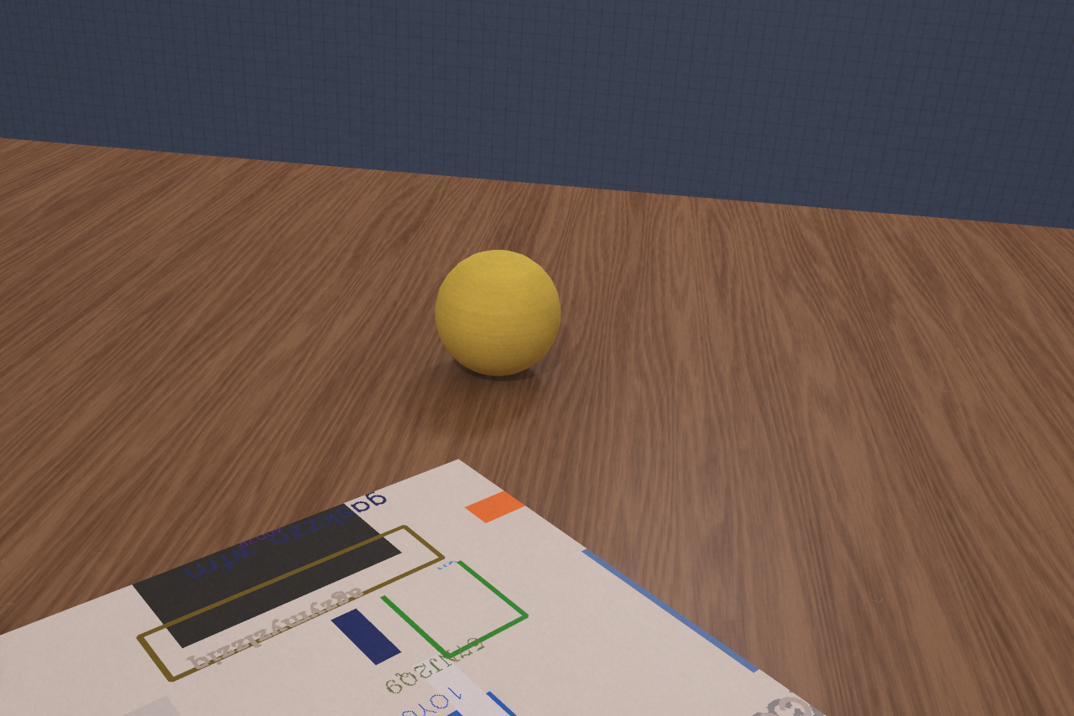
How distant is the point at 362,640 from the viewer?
210 millimetres

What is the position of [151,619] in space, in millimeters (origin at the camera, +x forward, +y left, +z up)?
(212, 79, -53)

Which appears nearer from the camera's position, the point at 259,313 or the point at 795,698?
the point at 795,698

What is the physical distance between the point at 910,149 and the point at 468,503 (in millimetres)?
2422

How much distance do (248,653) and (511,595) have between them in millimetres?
55

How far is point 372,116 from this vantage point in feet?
8.77

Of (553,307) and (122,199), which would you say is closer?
(553,307)

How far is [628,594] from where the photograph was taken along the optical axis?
22.8cm

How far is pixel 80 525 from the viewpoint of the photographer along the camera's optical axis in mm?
269

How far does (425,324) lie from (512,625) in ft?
0.64

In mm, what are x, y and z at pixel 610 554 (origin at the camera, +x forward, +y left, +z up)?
(270, -19, -51)

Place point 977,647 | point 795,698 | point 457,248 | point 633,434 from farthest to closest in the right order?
1. point 457,248
2. point 633,434
3. point 977,647
4. point 795,698

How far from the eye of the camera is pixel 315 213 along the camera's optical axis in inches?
19.96

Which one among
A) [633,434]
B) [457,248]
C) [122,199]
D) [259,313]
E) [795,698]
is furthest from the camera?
[122,199]

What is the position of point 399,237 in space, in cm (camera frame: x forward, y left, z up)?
(48.2, 6.3, 5.6)

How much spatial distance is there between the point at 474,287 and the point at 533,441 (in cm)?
5.4

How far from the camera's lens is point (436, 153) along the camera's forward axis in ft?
8.79

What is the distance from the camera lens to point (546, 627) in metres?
0.22

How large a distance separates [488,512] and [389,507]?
24 millimetres

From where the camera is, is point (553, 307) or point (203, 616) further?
point (553, 307)

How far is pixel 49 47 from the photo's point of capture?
9.080 feet

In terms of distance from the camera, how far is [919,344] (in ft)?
1.32

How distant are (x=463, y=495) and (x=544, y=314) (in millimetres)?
97
